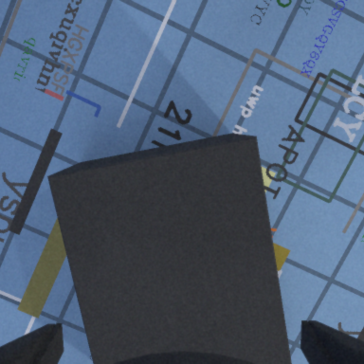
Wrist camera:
What's the hand-relative offset to the box at column 173, row 251, in centimeters? No need to be exact. Answer in a sentence.
Answer:
In the end effector's own frame, reaching the box at column 173, row 251 takes a move of 0 centimeters left, 2 centimeters up and 4 centimeters forward.
